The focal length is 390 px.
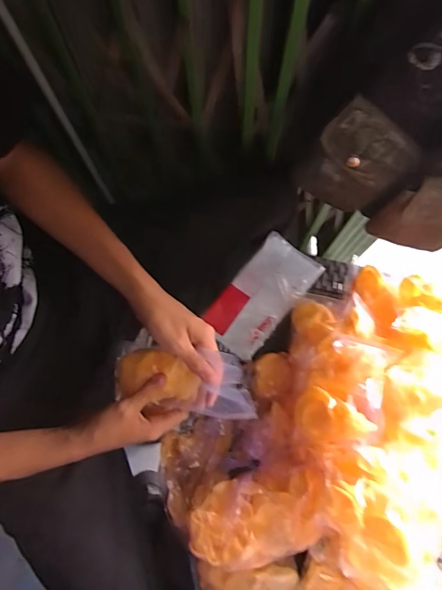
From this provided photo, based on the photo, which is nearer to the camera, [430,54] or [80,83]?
[430,54]

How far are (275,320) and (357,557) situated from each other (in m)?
0.332

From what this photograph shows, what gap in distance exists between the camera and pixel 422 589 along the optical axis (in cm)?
50.5

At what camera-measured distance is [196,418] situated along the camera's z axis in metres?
0.606

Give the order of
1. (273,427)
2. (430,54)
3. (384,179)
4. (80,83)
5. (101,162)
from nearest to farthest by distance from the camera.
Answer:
(430,54), (384,179), (273,427), (80,83), (101,162)

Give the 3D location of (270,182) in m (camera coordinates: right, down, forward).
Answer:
(0.079, -0.179, 0.623)

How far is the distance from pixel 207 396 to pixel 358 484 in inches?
8.55

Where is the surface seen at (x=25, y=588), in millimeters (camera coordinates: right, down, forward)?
(-536, 803, 1074)

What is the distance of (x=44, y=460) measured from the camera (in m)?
0.425

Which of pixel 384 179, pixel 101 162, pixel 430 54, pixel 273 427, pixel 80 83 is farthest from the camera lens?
pixel 101 162

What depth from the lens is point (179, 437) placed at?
586 mm

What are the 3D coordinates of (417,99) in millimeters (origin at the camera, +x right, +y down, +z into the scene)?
(209, -207, 416)

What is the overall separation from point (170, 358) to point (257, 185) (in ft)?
1.063

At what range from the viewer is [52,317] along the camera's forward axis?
50.0 centimetres

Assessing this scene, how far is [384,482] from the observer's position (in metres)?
0.474

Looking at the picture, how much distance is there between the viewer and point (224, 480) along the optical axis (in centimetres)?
54.3

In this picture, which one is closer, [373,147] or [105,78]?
[373,147]

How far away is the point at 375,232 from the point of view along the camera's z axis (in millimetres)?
591

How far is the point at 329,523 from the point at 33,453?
36.7cm

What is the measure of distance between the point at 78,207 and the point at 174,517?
16.52 inches

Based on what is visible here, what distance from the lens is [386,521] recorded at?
0.447m

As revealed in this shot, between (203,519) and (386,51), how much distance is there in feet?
1.948
